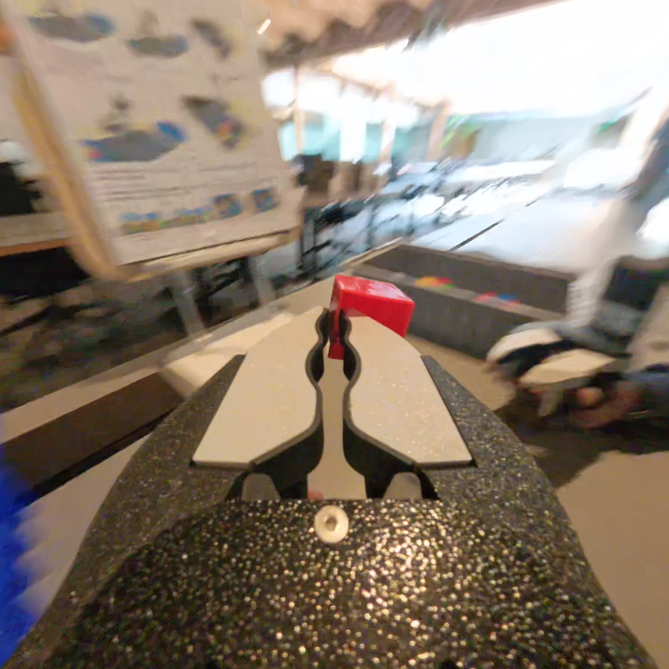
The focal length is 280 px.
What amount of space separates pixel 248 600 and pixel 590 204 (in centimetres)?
283.1

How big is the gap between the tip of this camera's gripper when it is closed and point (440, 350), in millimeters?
411

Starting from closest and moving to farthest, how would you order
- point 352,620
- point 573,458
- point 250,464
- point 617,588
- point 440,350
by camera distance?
point 352,620, point 250,464, point 617,588, point 573,458, point 440,350

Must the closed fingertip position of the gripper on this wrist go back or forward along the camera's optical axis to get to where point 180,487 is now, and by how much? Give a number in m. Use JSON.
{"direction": "back", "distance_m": 0.085}

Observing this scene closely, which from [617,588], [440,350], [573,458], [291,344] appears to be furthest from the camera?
[440,350]

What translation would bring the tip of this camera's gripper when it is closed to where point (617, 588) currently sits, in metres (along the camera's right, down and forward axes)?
(0.227, 0.214, 0.082)

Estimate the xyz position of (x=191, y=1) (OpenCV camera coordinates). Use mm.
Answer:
(-188, -438, 369)

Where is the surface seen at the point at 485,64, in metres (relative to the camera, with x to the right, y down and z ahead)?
(2.480, -4.415, 4.598)

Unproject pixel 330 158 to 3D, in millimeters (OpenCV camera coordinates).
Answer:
(-34, -1631, 2594)

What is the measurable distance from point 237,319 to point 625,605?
604 mm

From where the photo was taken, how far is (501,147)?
4.931m

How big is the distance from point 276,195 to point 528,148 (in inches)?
243.39

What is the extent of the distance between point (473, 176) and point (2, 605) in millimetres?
5822

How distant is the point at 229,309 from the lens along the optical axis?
2.272 meters

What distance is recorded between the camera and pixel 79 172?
324 millimetres

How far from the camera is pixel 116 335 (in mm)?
1906

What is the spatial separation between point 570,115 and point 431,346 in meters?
6.242

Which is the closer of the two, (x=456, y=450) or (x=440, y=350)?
(x=456, y=450)

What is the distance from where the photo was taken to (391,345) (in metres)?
0.100

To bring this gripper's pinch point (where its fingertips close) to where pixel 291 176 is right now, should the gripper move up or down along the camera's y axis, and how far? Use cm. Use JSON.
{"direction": "up", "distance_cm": 26.8}

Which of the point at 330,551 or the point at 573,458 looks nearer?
the point at 330,551

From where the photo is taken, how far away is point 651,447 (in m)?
0.336

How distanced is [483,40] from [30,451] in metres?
6.927

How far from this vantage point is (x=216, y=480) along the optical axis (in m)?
0.059

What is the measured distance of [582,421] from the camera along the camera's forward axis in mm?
325

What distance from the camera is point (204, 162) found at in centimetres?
41.3

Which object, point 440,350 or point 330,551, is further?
point 440,350
